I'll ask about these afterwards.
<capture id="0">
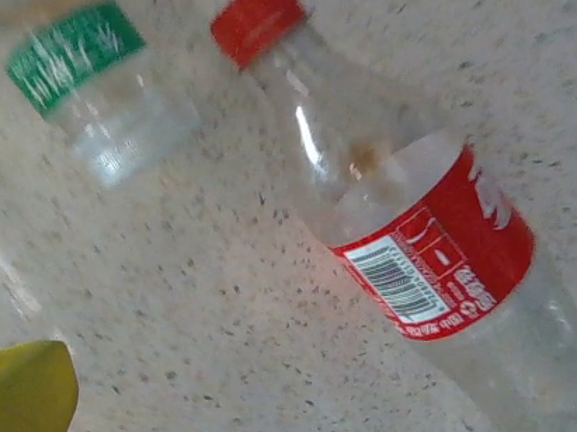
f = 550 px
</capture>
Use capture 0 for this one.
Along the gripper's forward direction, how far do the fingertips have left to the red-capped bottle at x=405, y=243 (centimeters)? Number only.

7.4

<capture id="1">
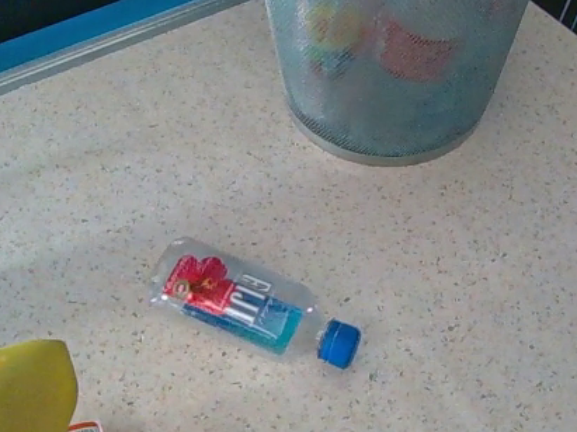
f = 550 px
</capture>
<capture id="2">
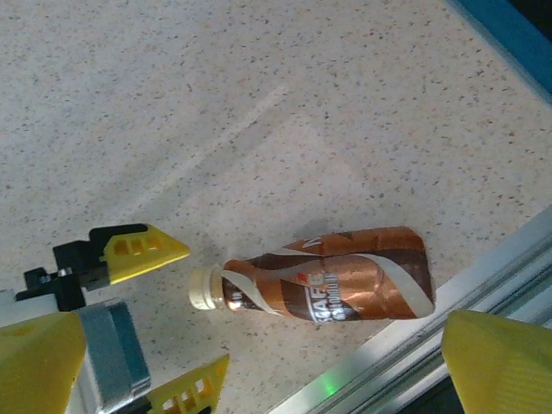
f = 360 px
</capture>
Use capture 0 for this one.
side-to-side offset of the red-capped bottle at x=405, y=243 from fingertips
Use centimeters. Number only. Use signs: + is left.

-2.0

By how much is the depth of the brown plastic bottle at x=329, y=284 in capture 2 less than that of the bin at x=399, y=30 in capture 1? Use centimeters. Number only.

13.8

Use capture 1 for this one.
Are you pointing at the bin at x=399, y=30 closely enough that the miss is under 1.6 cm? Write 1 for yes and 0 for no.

0

